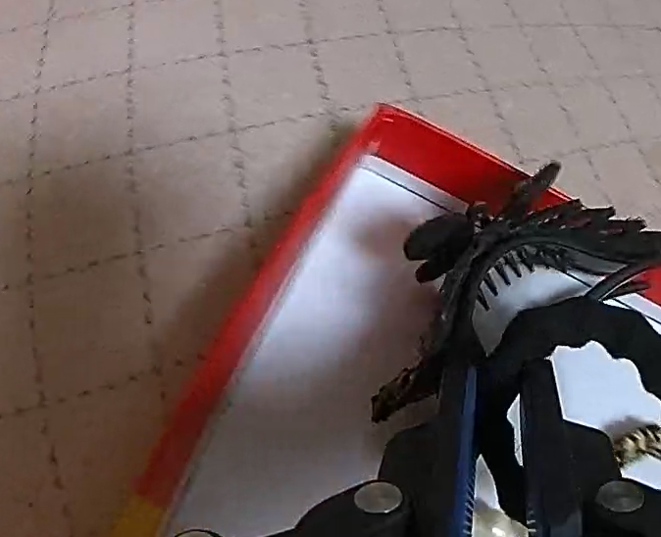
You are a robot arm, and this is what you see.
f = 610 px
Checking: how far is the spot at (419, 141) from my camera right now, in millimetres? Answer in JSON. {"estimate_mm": 176}
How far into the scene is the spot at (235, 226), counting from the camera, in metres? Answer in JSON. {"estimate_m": 0.179}
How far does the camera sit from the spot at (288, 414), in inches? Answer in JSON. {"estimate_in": 6.0}
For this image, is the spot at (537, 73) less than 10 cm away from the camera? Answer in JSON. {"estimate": false}
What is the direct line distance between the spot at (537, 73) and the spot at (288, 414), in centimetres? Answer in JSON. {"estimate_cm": 17.9}
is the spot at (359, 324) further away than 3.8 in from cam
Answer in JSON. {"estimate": true}
